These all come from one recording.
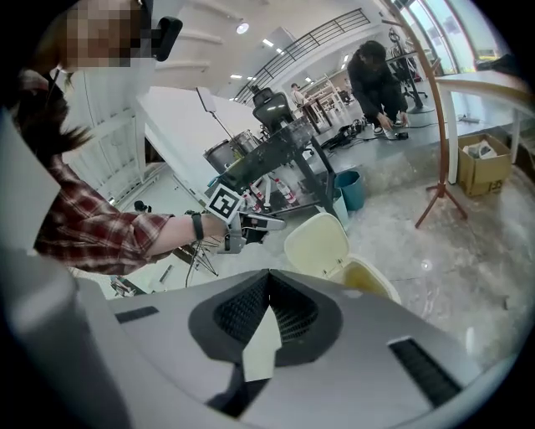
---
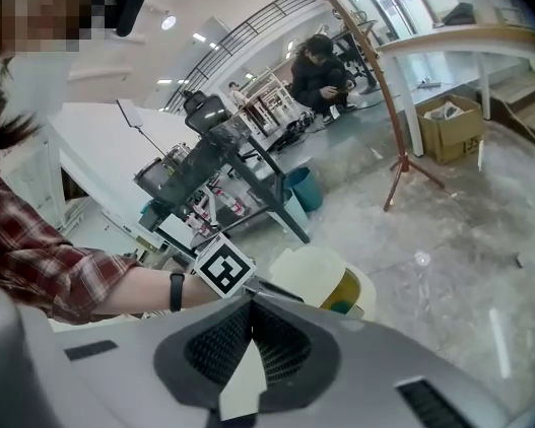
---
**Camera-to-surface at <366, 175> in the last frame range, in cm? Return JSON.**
{"result_cm": 109.7}

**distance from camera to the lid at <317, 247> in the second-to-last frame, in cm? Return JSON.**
{"result_cm": 37.9}

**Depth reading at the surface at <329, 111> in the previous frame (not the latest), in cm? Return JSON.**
{"result_cm": 362.4}

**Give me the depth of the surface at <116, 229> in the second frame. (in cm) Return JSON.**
{"result_cm": 351.0}

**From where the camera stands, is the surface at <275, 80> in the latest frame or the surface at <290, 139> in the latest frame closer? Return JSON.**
{"result": "surface at <290, 139> in the latest frame"}

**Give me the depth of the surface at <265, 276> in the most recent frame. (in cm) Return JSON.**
{"result_cm": 107.8}

